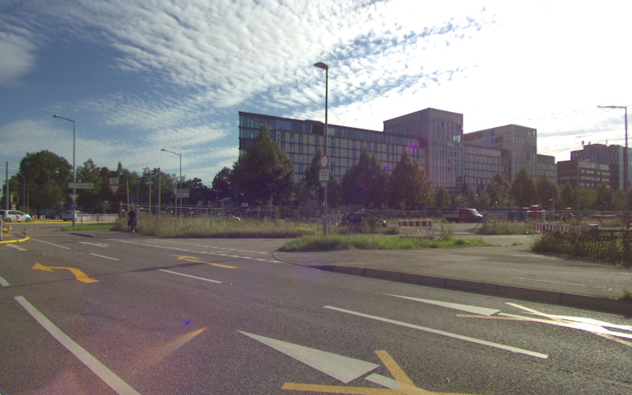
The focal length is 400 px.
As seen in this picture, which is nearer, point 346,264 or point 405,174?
point 346,264

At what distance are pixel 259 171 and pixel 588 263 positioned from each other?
2061 inches

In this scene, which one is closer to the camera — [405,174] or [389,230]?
[389,230]

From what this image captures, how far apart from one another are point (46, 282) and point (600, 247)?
47.6 feet

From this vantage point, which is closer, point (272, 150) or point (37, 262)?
point (37, 262)

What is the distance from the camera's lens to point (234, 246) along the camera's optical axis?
66.5 ft

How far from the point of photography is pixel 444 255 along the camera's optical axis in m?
12.9

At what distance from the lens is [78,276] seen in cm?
918

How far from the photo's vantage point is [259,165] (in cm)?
6060

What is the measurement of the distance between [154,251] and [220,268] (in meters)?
6.97

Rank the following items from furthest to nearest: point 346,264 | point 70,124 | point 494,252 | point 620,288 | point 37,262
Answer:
point 70,124, point 494,252, point 37,262, point 346,264, point 620,288

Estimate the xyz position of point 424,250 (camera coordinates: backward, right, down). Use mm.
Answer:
(-15856, 4294, 2020)

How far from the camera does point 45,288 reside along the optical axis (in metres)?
7.84

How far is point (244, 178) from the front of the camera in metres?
60.7

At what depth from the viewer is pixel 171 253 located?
51.0 ft

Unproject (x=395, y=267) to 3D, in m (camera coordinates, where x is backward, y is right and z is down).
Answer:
(-9.32, 1.86, 1.57)

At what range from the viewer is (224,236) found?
25.6 metres

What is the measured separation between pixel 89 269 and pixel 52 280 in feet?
5.57

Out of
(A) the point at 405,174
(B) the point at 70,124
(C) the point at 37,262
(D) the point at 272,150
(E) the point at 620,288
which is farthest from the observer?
(A) the point at 405,174

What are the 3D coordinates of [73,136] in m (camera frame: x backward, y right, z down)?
(-37.72, -22.07, -5.43)

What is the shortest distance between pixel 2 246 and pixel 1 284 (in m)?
13.5

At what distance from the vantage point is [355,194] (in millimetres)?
70067

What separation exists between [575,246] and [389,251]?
20.2 ft
